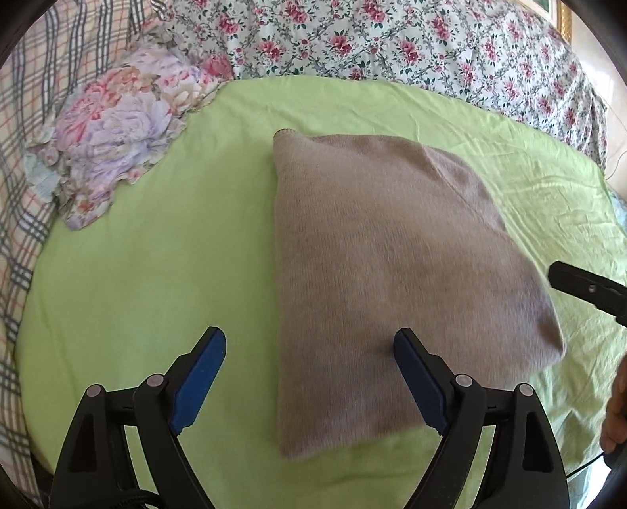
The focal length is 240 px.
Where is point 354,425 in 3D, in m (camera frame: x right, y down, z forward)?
(0.022, 0.089, 0.105)

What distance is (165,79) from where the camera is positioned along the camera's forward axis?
0.311 m

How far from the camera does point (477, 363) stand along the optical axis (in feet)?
0.376

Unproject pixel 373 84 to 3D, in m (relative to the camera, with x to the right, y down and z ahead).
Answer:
(0.121, -0.343, 0.398)

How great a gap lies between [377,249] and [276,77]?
1.530 feet

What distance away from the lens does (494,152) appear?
34.6cm

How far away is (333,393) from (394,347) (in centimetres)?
3.9

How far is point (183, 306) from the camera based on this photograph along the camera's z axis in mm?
178

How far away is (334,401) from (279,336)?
5.0 centimetres

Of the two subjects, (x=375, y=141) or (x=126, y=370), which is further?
(x=375, y=141)

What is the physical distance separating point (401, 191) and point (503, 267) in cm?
10.4

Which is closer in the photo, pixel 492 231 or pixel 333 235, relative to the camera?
pixel 333 235

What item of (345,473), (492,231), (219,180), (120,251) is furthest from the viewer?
(219,180)

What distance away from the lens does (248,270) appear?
20.1cm

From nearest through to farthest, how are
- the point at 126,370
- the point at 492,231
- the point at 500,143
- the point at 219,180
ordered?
the point at 126,370, the point at 492,231, the point at 219,180, the point at 500,143

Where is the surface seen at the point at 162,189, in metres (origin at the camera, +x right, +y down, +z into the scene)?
(-0.198, -0.088, 0.272)

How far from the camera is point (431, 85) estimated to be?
0.393m

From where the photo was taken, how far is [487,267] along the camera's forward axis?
14.5cm

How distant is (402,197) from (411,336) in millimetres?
118

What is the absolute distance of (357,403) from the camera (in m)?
0.108

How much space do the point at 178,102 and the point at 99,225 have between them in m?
0.282

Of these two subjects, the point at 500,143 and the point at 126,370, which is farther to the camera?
the point at 500,143

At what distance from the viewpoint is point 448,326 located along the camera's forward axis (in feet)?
0.410
